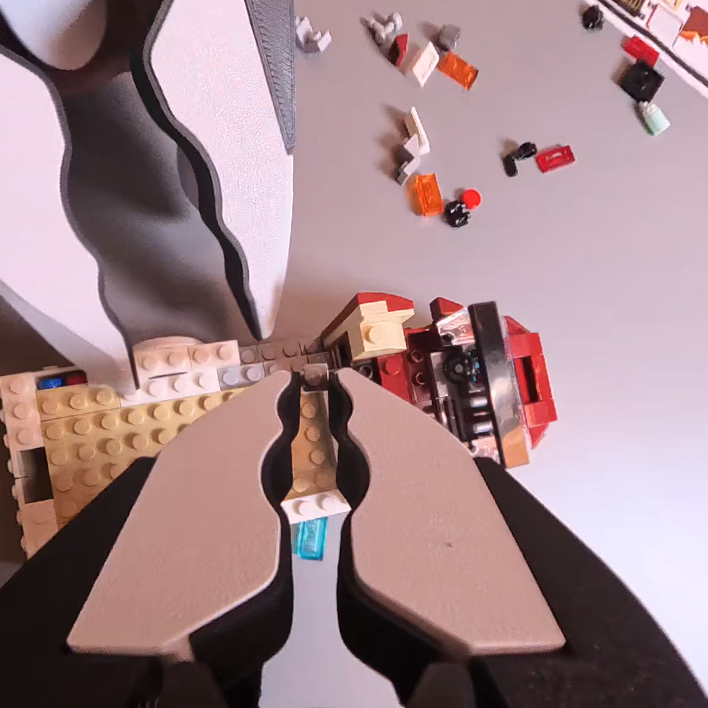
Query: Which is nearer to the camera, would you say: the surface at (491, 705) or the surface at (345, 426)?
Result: The surface at (491, 705).
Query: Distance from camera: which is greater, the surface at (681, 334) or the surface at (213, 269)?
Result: The surface at (681, 334).
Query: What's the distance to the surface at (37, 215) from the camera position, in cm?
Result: 11.2 centimetres.
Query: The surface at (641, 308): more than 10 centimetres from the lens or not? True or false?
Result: True.
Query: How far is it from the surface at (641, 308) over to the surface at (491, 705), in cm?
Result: 22.6 centimetres.
